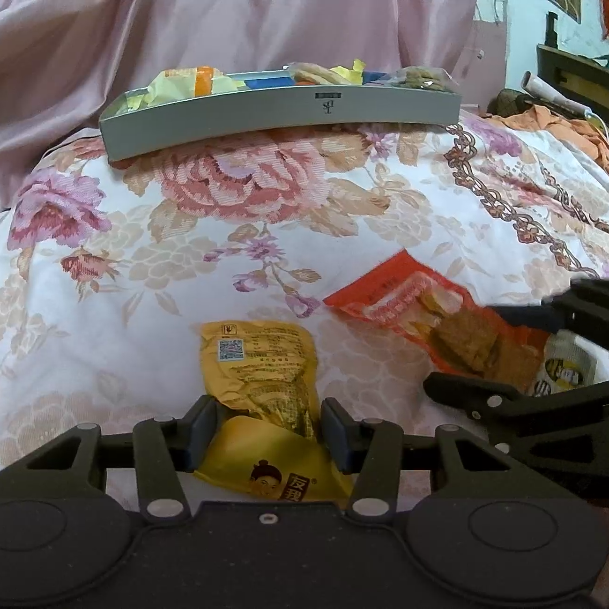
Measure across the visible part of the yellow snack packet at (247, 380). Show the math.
Actual size ≈ 5.1 cm
Edges: (204, 380), (315, 380)
Size in the image = 315 - 204 = 111 px
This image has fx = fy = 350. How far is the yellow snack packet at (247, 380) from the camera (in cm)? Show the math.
Distance = focal length × actual size / size in the image = 350 × 5.1 / 111 = 16.1 cm
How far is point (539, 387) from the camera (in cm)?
14.1
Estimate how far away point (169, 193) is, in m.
0.278
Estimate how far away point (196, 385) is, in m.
0.170
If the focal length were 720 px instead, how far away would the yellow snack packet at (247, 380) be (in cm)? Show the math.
Distance = focal length × actual size / size in the image = 720 × 5.1 / 111 = 33.1 cm
